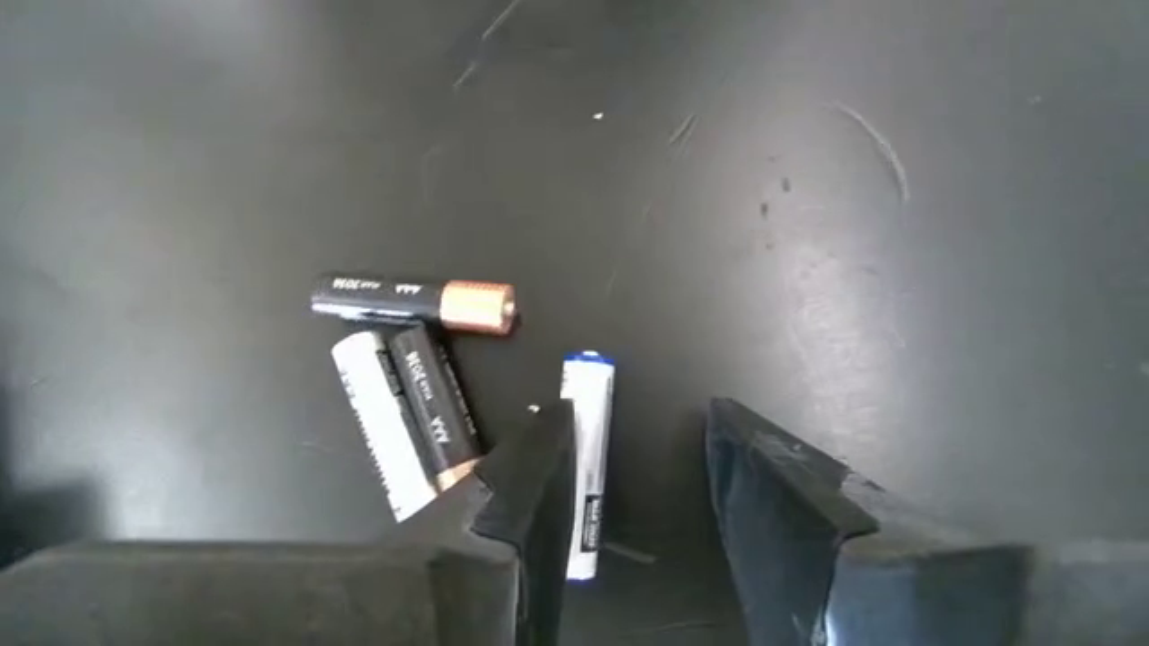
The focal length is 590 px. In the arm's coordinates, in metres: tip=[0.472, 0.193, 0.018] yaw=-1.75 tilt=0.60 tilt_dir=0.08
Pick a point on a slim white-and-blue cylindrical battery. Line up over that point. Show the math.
Slim white-and-blue cylindrical battery: pixel (587, 456)
Going straight down, the gripper lands at: (639, 428)
Gap right in the picture ≈ -0.009 m
Gap up in the picture ≈ -0.006 m
Picture right, in the arm's axes = (cos(yaw), sin(yaw)) = (cos(-1.75), sin(-1.75)) = (-0.178, -0.984)
Picture up, in the arm's axes = (-sin(yaw), cos(yaw)) = (0.984, -0.178)
Move = gap right · picture right + gap up · picture up = -0.009 · (-0.178, -0.984) + (-0.006) · (0.984, -0.178) = (-0.004, 0.010) m
New position = tip + move = (0.472, 0.193) + (-0.004, 0.010) = (0.468, 0.203) m
Length of the move = √((-0.004)² + 0.010²) = 0.011 m
Lined up before the move (within 0.02 m)? 0.011 < 0.02, so yes
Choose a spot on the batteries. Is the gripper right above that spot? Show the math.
Batteries: pixel (431, 388)
Going straight down, the gripper lands at: (639, 428)
Gap right in the picture ≈ -0.039 m
Gap up in the picture ≈ 0.006 m
Picture right, in the arm's axes = (cos(yaw), sin(yaw)) = (cos(-1.75), sin(-1.75)) = (-0.178, -0.984)
Picture up, in the arm's axes = (-sin(yaw), cos(yaw)) = (0.984, -0.178)
Move = gap right · picture right + gap up · picture up = -0.039 · (-0.178, -0.984) + 0.006 · (0.984, -0.178) = (0.013, 0.037) m
New position = tip + move = (0.472, 0.193) + (0.013, 0.037) = (0.485, 0.230) m
Length of the move = √(0.013² + 0.037²) = 0.039 m
Lined up (within 0.02 m)? 0.039 ≥ 0.02, so no
